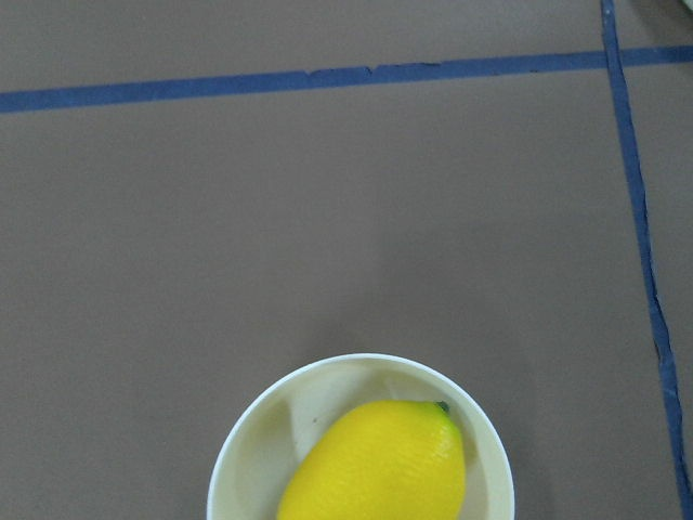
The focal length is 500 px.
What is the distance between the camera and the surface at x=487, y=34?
26.5 cm.
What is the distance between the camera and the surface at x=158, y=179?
24.3 cm.
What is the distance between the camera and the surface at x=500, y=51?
26.5 cm.
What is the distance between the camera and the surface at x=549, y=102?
26.6 cm.
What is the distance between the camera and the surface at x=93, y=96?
24.3 cm.
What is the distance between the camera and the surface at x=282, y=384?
20.5 cm.
